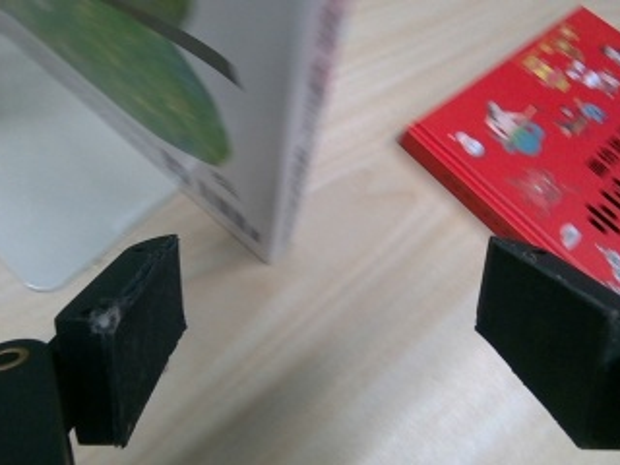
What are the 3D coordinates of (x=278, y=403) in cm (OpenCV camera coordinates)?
(-1.1, 6.0, 14.5)

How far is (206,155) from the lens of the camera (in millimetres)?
139

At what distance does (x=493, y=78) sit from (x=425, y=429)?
17.9 cm

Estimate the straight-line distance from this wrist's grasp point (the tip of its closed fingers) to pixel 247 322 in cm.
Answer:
5.9

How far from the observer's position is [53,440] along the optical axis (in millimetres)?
47

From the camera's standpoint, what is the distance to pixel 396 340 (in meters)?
0.162

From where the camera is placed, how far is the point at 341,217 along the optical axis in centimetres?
18.3

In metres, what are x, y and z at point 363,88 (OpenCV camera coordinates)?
(0.028, -0.076, 0.222)

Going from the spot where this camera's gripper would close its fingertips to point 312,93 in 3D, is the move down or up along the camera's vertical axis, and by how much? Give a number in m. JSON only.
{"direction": "up", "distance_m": 0.038}

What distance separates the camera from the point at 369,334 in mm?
162

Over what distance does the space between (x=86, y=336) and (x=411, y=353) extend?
0.127 metres

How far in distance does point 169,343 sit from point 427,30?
9.53 inches

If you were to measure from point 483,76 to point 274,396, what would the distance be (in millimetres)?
192

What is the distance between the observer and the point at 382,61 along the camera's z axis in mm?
234

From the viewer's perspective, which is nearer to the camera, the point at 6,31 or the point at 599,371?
the point at 599,371

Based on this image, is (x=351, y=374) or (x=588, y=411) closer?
(x=588, y=411)

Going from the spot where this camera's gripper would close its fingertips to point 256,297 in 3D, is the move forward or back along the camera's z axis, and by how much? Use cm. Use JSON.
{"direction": "forward", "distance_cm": 4.8}

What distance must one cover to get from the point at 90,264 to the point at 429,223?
141 millimetres

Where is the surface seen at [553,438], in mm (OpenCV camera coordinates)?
(89, 75, 156)

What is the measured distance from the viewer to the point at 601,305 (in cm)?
6.9

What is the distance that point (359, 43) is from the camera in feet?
0.779

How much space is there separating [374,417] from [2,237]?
0.502 ft

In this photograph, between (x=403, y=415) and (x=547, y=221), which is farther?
(x=547, y=221)

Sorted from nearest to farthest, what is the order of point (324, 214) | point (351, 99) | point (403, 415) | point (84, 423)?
point (84, 423)
point (403, 415)
point (324, 214)
point (351, 99)

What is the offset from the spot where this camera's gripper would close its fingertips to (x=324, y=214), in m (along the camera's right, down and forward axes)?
(0.000, -0.014, 0.069)

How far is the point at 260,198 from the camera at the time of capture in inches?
5.23

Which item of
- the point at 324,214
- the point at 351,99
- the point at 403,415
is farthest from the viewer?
the point at 351,99
